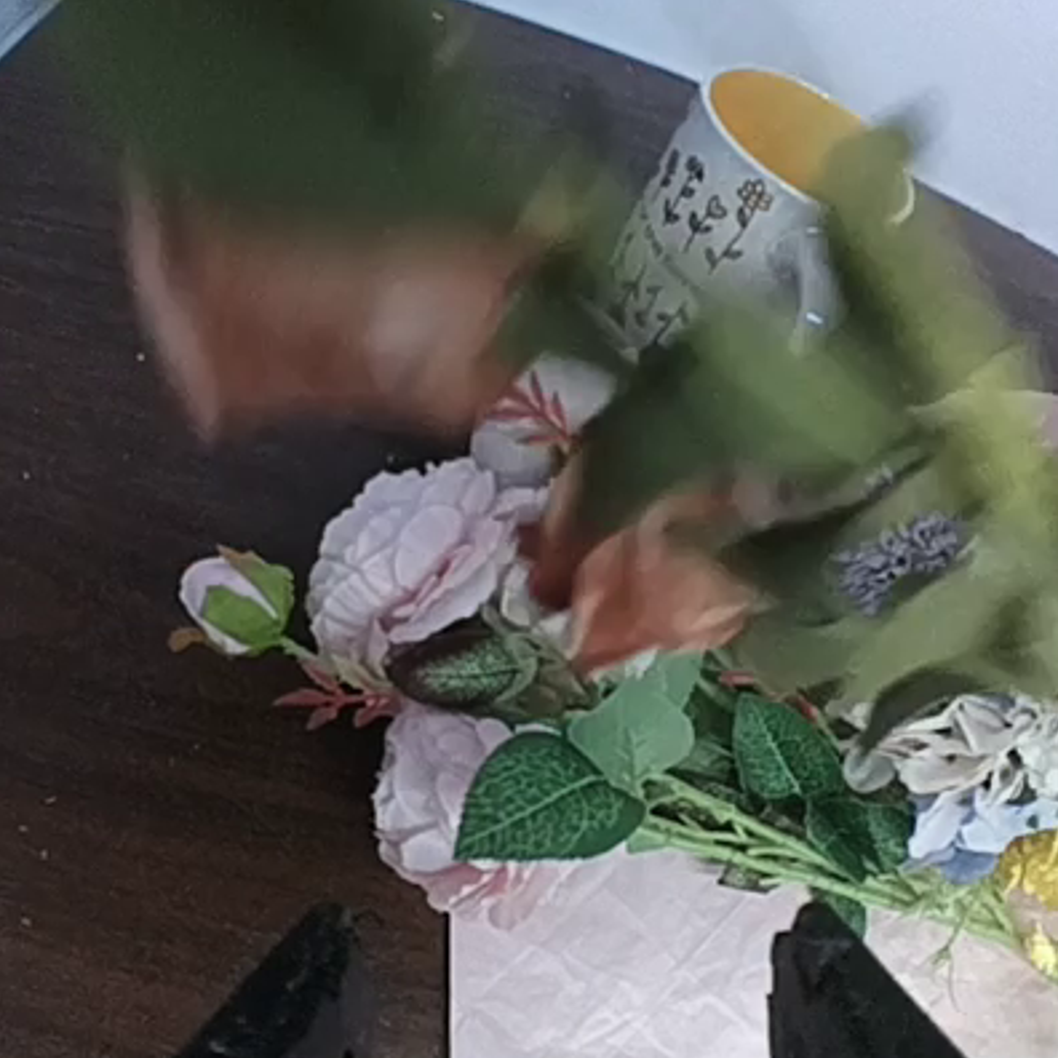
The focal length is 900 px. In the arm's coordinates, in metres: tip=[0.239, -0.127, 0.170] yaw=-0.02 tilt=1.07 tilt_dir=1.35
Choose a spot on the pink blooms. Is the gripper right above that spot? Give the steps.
Pink blooms: pixel (410, 567)
Where the gripper would land: (366, 985)
Gap right in the image ≈ -0.008 m (measured in the arm's xy plane; from this camera angle, the point appears right of the landing spot)
Gap up in the image ≈ 0.100 m
Image right, in the arm's axes = (cos(yaw), sin(yaw)) = (cos(-0.02), sin(-0.02)) = (1.000, -0.020)
Image up, in the arm's axes = (-sin(yaw), cos(yaw)) = (0.020, 1.000)
Move = gap right × image right + gap up × image up = -0.008 × (1.000, -0.020) + 0.100 × (0.020, 1.000) = (-0.006, 0.100) m
Target = tip + move = (0.239, -0.127) + (-0.006, 0.100) = (0.233, -0.027) m
Distance to move = √((-0.006)² + 0.100²) = 0.100 m
Lined up (within 0.02 m)? 0.100 ≥ 0.02, so no
